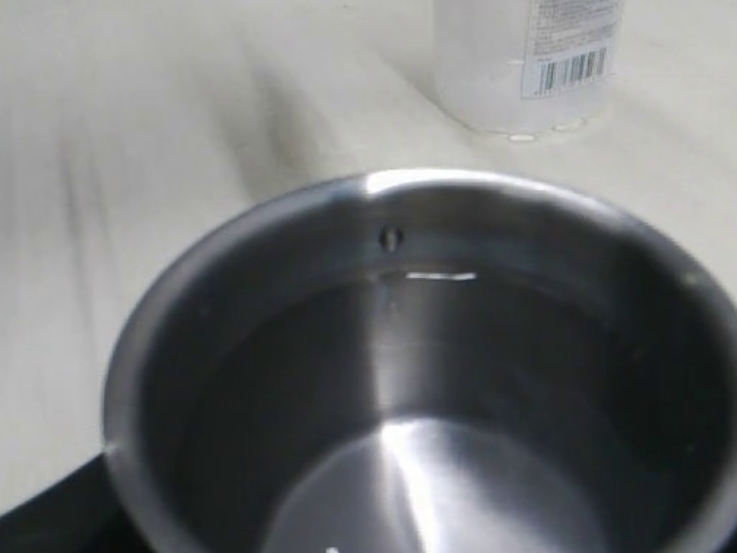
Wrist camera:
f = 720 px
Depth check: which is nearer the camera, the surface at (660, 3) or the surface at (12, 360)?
the surface at (12, 360)
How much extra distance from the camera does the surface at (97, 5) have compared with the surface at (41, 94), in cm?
~9.7 centimeters
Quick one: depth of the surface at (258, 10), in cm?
~46.2 centimeters
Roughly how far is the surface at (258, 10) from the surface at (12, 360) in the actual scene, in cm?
~29.8 centimeters
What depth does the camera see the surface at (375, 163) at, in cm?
~32.2 centimeters
